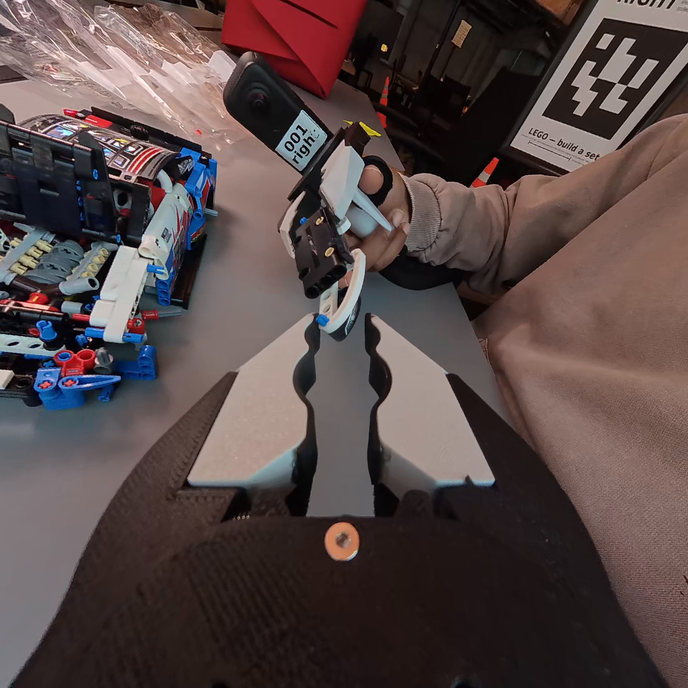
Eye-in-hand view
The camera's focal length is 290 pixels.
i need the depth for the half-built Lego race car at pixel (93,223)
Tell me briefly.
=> Maybe 16.2 cm.
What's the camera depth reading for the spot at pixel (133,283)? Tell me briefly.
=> The depth is 16.5 cm.
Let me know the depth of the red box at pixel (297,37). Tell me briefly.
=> About 71.6 cm.
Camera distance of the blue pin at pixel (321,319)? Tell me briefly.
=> I'd estimate 12.5 cm.
